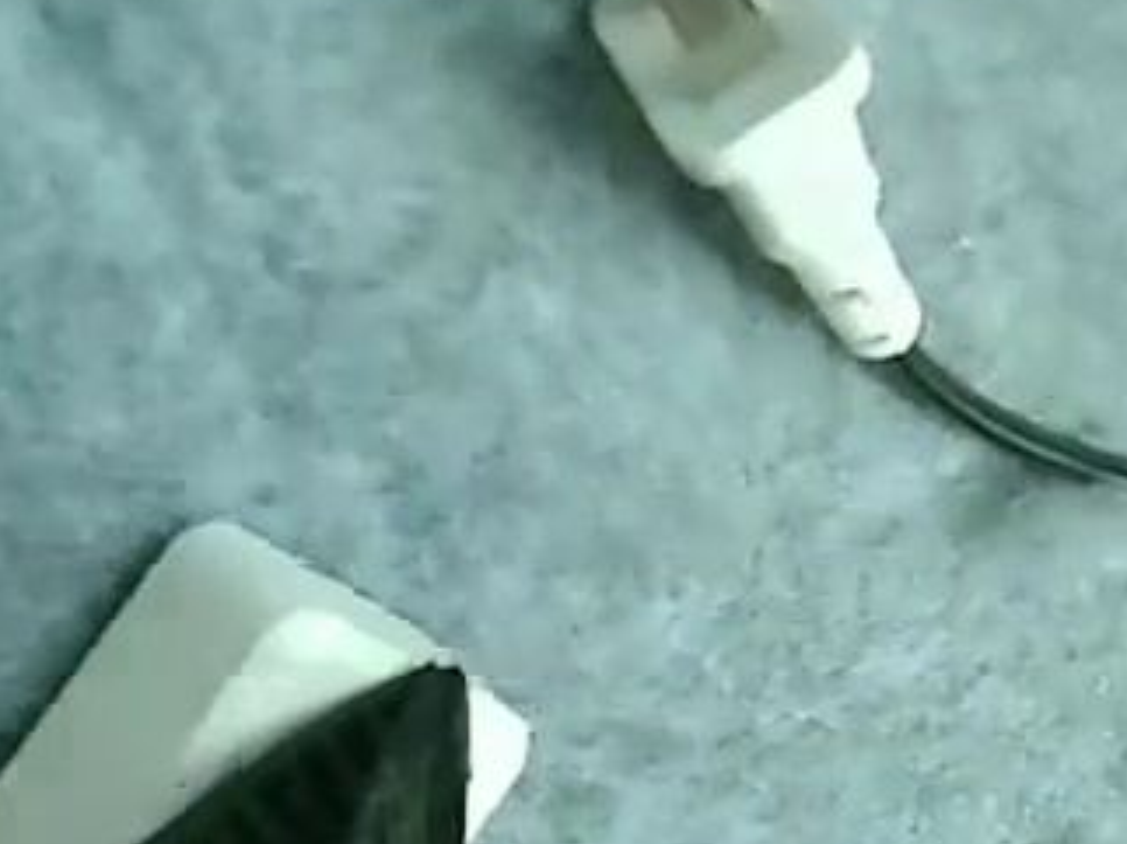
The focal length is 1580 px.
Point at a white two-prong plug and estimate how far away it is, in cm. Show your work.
Location: (743, 71)
Edges: (671, 157), (828, 12)
Span in the image = √((828 - 671)² + (157 - 12)²) = 214 px
True span ≈ 1.4 cm
Distance from the camera = focal length · true span / span in the image = 1580 · 1.4 / 214 = 10.3 cm
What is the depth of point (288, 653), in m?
0.10
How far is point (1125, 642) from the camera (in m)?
0.17
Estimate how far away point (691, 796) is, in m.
0.15
